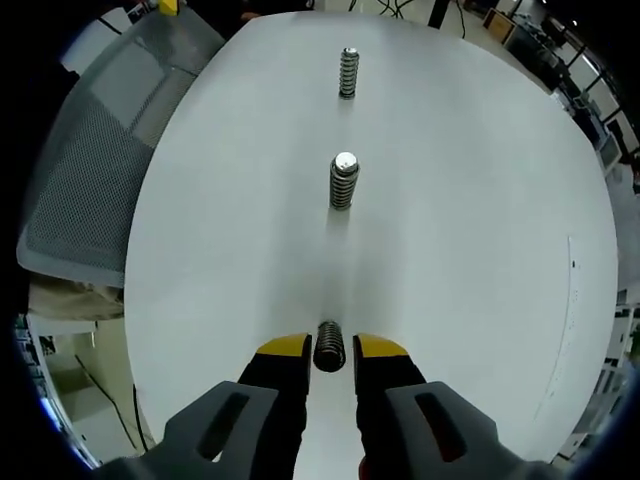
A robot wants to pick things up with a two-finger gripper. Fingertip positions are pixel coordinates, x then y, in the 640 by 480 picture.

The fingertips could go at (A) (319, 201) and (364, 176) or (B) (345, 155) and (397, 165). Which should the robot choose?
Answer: A

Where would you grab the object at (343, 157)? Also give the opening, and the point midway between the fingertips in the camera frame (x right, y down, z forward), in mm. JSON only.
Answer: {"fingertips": [[313, 184], [370, 192]], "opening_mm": 36, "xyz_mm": [9, -36, 130]}

